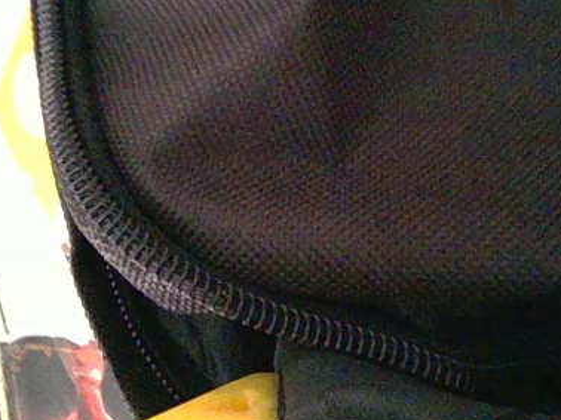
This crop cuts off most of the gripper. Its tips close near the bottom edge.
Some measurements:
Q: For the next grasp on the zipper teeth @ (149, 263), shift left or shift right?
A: Left.
